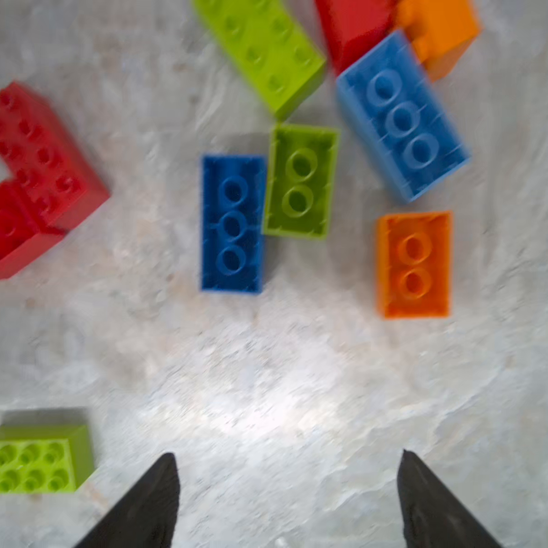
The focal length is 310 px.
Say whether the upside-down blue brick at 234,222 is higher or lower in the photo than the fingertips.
Higher.
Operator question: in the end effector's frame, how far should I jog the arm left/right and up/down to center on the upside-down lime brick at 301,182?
Right by 0.7 centimeters, then up by 6.4 centimeters.
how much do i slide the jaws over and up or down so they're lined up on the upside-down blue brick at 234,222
Left by 2.8 centimeters, then up by 4.5 centimeters.
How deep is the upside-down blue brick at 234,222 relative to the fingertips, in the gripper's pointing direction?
Roughly 9.5 centimeters.
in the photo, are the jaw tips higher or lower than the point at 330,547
Higher.
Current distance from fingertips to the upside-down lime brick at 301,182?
Roughly 11.6 centimeters.
